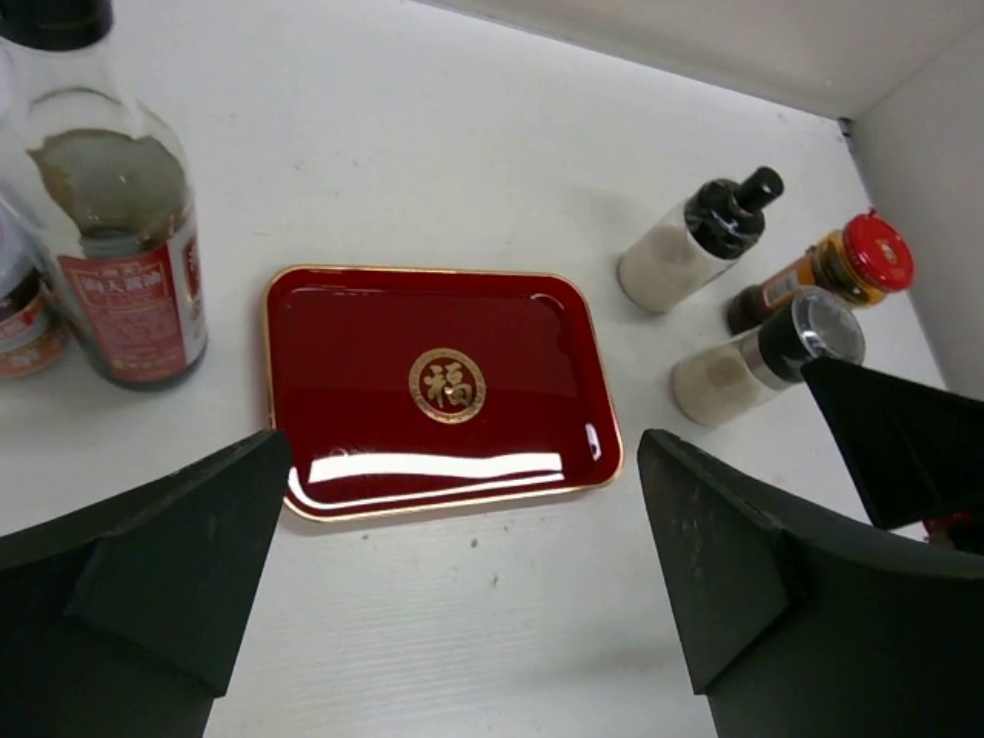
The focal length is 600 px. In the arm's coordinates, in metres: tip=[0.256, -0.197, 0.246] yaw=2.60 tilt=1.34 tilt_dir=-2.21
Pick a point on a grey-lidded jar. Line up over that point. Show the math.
Grey-lidded jar: at (726, 380)
Where the gripper would land: (314, 564)
Error right in the picture ~ 0.277 m
Error up in the picture ~ 0.139 m
Picture right, in the arm's axes = (cos(yaw), sin(yaw)) = (cos(2.60), sin(2.60)) = (-0.857, 0.516)
Picture up, in the arm's axes = (-sin(yaw), cos(yaw)) = (-0.516, -0.857)
Move = error right * picture right + error up * picture up = 0.277 * (-0.857, 0.516) + 0.139 * (-0.516, -0.857) = (-0.309, 0.024) m
New position = tip + move = (0.256, -0.197) + (-0.309, 0.024) = (-0.053, -0.173) m
Distance to move = sqrt((-0.309)**2 + 0.024**2) = 0.310 m
Lined up already (within 0.02 m)? 0.310 >= 0.02, so no
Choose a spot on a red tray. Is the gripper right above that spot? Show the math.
Red tray: at (428, 388)
Where the gripper would land: (314, 564)
Error right in the picture ~ 0.062 m
Error up in the picture ~ 0.119 m
Picture right, in the arm's axes = (cos(yaw), sin(yaw)) = (cos(2.60), sin(2.60)) = (-0.857, 0.516)
Picture up, in the arm's axes = (-sin(yaw), cos(yaw)) = (-0.516, -0.857)
Move = error right * picture right + error up * picture up = 0.062 * (-0.857, 0.516) + 0.119 * (-0.516, -0.857) = (-0.115, -0.070) m
New position = tip + move = (0.256, -0.197) + (-0.115, -0.070) = (0.141, -0.267) m
Distance to move = sqrt((-0.115)**2 + (-0.070)**2) = 0.135 m
Lined up (within 0.02 m)? 0.135 >= 0.02, so no
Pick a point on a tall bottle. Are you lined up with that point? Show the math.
Tall bottle: at (97, 188)
Where the gripper would land: (314, 564)
Error right in the picture ~ -0.109 m
Error up in the picture ~ 0.092 m
Picture right, in the arm's axes = (cos(yaw), sin(yaw)) = (cos(2.60), sin(2.60)) = (-0.857, 0.516)
Picture up, in the arm's axes = (-sin(yaw), cos(yaw)) = (-0.516, -0.857)
Move = error right * picture right + error up * picture up = -0.109 * (-0.857, 0.516) + 0.092 * (-0.516, -0.857) = (0.046, -0.135) m
New position = tip + move = (0.256, -0.197) + (0.046, -0.135) = (0.302, -0.332) m
Distance to move = sqrt(0.046**2 + (-0.135)**2) = 0.143 m
Lined up (within 0.02 m)? 0.143 >= 0.02, so no
